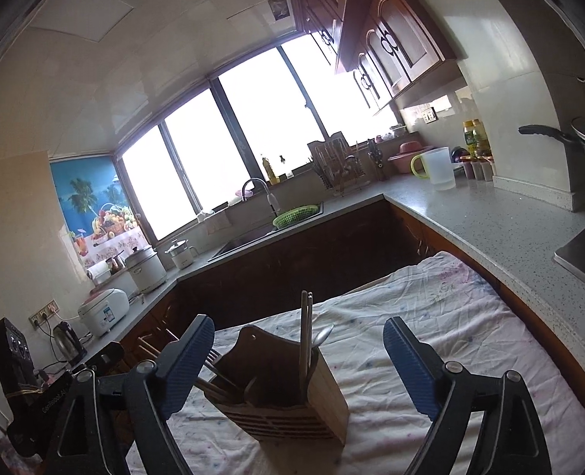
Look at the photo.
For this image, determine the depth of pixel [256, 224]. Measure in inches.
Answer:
78.7 in
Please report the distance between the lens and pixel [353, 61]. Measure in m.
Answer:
1.462 m
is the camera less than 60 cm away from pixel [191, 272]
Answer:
no
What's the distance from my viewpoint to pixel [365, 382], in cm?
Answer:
27.9 cm
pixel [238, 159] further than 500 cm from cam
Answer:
no
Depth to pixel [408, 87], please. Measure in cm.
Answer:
79.9 cm
